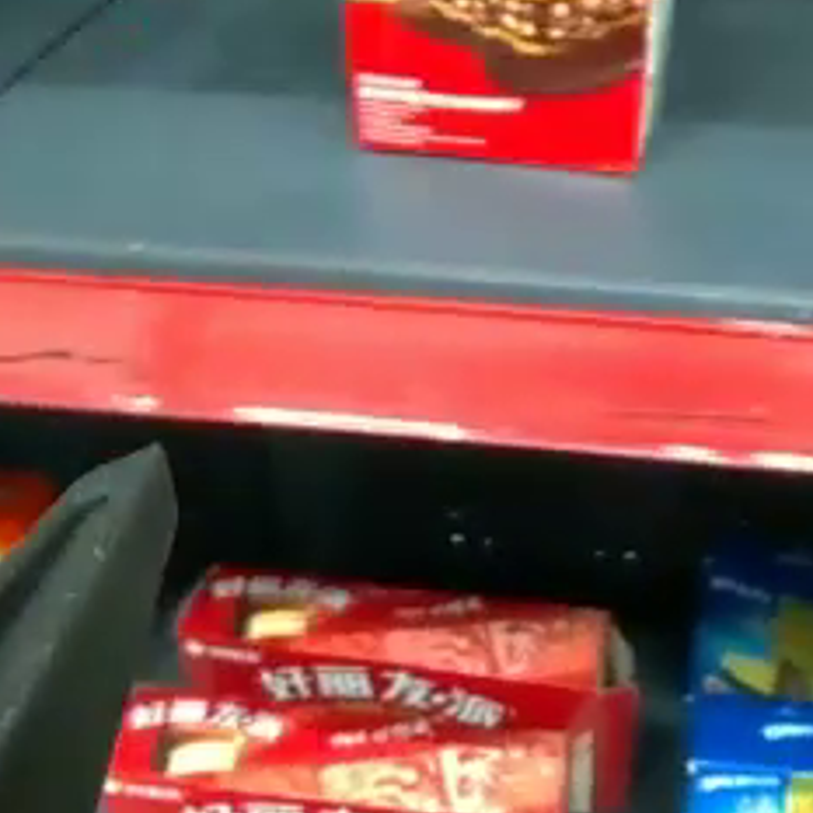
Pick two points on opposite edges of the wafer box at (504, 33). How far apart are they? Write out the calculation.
Physical size ≈ 10.2 cm
Endpoints: (347, 33), (661, 33)
Size in pixels = 661 - 347 = 314 px
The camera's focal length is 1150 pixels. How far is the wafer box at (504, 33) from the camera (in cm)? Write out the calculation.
Distance from the camera = focal length * physical size / size in pixels = 1150 * 10.2 / 314 = 37.4 cm
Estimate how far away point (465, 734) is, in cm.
60.8
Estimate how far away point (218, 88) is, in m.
0.441
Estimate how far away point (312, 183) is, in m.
0.380
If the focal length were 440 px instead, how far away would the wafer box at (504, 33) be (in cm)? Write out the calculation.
Distance from the camera = focal length * physical size / size in pixels = 440 * 10.2 / 314 = 14.3 cm
